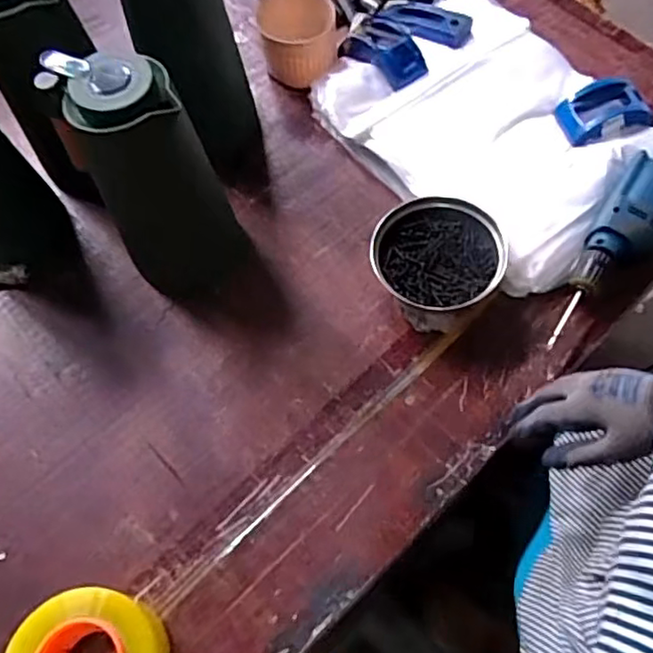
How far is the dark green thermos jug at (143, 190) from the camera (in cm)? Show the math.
Endpoints: (55, 51), (193, 296)
Real size ≈ 29.8 cm
Size in pixels = sqrt((193 - 55)^2 + (296 - 51)^2) = 281 px
Focal length ≈ 630 px
Distance = focal length * real size / size in pixels = 630 * 29.8 / 281 = 66.8 cm
